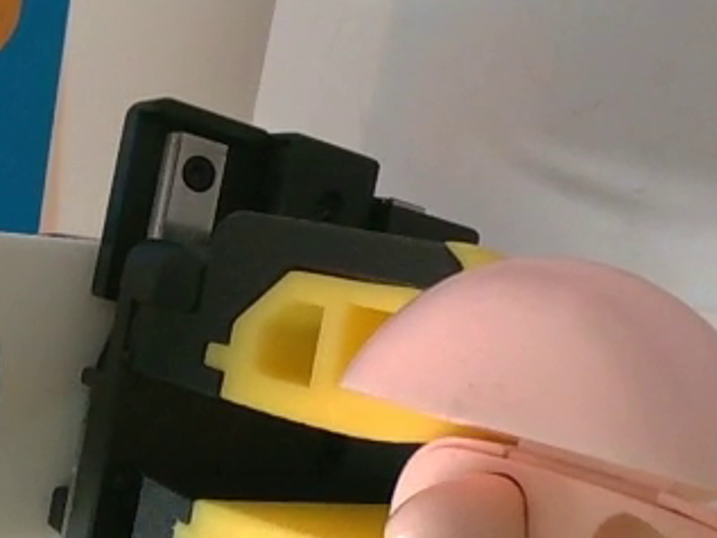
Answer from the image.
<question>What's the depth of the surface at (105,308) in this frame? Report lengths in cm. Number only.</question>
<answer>15.6</answer>
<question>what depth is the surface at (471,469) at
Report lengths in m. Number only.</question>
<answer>0.093</answer>
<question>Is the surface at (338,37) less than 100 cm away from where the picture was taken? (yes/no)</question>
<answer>yes</answer>
